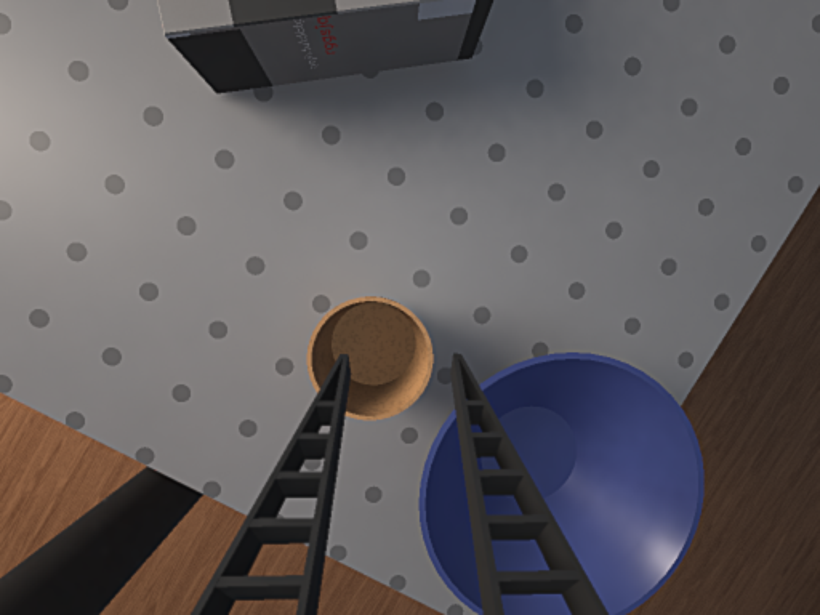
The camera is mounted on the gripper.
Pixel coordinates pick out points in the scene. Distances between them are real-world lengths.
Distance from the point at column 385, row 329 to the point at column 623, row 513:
0.198 metres
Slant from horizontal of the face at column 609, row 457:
44°
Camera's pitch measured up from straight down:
6°
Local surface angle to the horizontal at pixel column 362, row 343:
0°
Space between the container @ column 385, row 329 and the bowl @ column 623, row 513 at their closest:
0.019 metres
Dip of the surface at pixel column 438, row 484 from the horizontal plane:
51°
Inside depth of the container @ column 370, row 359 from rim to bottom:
0.046 metres
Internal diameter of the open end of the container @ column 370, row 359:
0.063 metres
